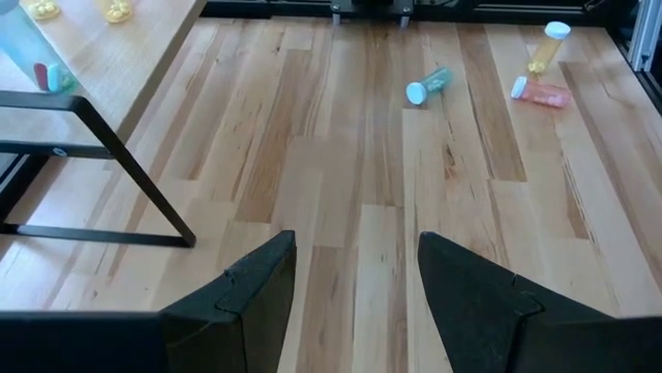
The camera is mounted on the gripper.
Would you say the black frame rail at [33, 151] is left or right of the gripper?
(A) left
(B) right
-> A
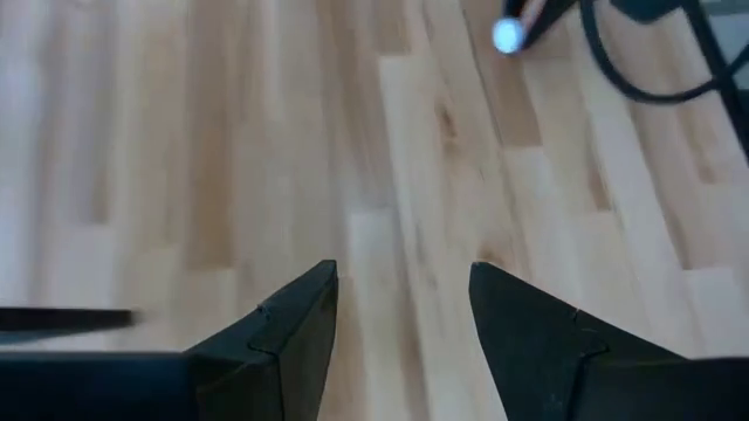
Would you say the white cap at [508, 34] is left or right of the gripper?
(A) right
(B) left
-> A
